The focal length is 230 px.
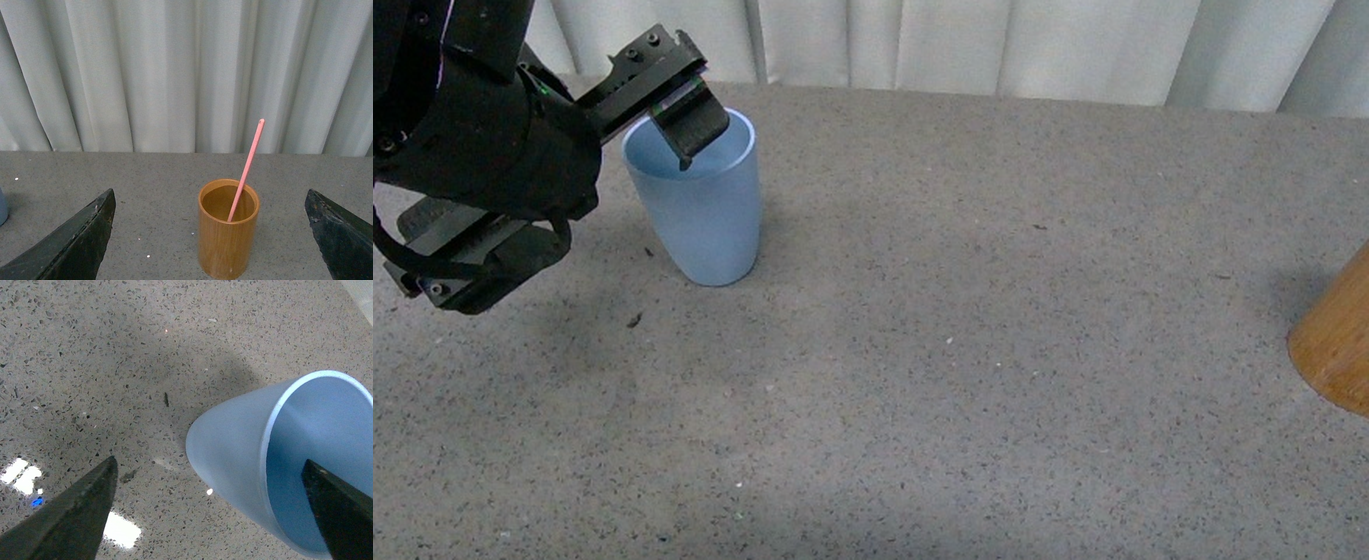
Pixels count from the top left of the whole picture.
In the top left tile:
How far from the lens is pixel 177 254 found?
0.377 metres

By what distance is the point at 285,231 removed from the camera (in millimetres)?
414

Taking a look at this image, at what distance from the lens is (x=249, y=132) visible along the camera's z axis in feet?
2.130

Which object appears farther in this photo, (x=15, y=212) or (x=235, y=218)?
(x=15, y=212)

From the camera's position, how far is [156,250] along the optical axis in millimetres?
384

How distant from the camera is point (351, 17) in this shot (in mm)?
469

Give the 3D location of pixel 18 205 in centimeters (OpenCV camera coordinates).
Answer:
(-34.4, 12.8, 47.0)

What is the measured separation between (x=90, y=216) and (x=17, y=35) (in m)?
0.562

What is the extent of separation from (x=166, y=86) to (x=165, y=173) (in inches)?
8.13

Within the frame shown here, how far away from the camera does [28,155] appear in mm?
622

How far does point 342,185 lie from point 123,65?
0.572 m

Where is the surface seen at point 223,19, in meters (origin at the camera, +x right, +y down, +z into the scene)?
(0.077, -0.257, 0.482)

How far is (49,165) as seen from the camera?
58.6 cm

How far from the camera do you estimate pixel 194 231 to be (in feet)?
1.365

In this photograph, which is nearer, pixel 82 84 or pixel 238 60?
pixel 238 60

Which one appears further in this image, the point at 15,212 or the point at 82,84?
the point at 82,84

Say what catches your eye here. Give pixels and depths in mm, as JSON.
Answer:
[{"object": "holder", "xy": [226, 235], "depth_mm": 286}]
